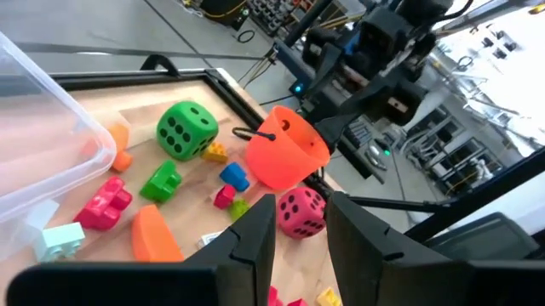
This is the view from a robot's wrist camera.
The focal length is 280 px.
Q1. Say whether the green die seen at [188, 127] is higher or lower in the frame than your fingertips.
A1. higher

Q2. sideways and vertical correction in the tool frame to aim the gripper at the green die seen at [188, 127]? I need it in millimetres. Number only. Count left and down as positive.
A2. 157, 60

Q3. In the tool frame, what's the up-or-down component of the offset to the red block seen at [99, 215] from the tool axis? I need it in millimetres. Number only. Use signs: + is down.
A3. 113

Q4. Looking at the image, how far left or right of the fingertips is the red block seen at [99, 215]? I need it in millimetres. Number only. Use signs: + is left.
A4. 209

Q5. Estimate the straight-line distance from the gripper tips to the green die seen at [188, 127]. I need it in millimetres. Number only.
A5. 395

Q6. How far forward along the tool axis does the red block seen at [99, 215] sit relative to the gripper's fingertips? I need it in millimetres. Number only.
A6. 170

